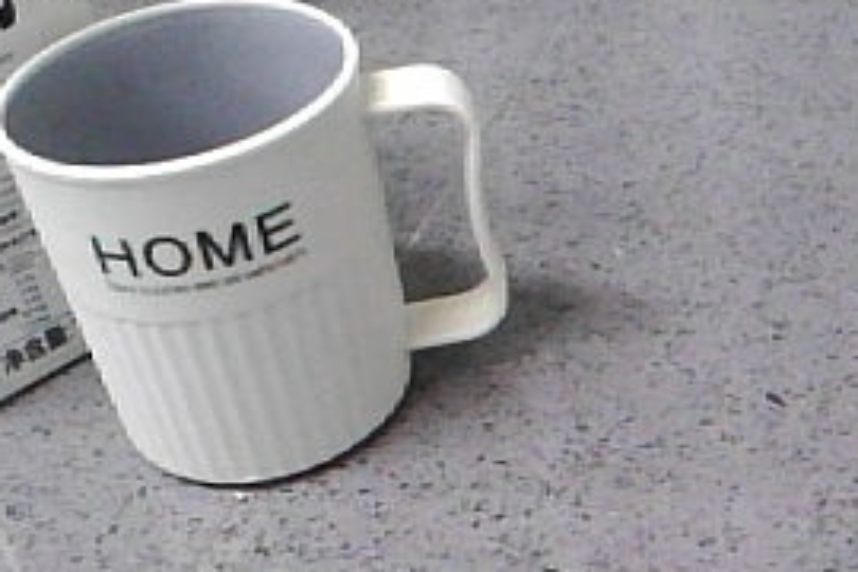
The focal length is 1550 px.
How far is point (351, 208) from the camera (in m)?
0.359
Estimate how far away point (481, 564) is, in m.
0.361
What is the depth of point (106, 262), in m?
0.340
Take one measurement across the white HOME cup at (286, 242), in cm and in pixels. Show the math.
Actual size ≈ 11.8 cm
Edges: (177, 0), (373, 434)
Apparent size = √((373 − 177)² + (434 − 0)²) = 476 px
